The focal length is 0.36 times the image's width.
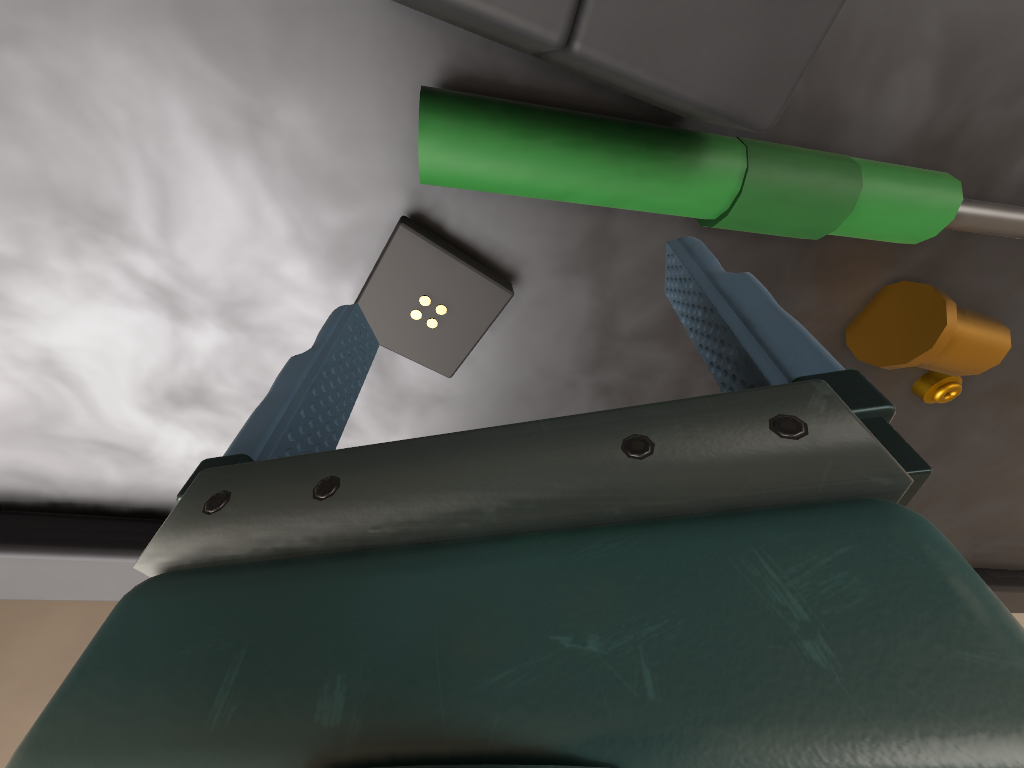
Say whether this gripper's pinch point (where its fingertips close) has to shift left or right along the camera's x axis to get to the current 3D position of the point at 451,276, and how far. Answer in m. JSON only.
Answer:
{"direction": "left", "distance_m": 0.031}

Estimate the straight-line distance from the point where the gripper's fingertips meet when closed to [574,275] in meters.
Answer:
0.100

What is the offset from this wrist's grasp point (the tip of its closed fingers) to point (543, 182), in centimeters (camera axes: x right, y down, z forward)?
(1.4, -5.4, 2.3)

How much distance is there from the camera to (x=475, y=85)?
0.580 feet

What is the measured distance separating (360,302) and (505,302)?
0.257ft

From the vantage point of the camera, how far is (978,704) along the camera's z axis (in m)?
0.033

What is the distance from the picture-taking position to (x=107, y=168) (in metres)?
0.179

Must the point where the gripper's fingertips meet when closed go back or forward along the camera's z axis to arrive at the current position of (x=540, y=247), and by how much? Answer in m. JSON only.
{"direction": "forward", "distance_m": 0.075}

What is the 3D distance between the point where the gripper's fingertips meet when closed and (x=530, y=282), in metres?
0.092

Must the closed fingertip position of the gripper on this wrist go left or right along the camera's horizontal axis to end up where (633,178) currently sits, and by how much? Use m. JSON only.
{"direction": "right", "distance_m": 0.053}

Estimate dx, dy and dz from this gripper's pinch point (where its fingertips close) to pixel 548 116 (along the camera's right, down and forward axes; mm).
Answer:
(16, -76, 14)

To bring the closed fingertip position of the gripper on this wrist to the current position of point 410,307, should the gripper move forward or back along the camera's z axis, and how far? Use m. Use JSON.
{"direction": "forward", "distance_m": 0.073}

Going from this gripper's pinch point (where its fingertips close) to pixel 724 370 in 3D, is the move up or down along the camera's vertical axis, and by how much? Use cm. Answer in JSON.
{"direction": "down", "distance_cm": 2.9}

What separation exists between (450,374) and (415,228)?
8.9 cm

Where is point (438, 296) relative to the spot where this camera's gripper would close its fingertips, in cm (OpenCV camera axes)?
(-3.9, -1.6, 7.1)

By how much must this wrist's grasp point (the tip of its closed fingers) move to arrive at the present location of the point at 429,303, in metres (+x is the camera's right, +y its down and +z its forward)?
(-0.044, -0.012, 0.071)

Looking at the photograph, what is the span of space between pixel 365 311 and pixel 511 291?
8.1 cm

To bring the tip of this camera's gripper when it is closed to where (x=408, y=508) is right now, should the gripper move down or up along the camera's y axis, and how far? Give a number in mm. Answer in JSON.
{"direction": "down", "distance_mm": 51}

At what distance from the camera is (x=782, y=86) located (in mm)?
134

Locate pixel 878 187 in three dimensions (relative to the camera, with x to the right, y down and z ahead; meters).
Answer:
(0.173, -0.093, 0.191)
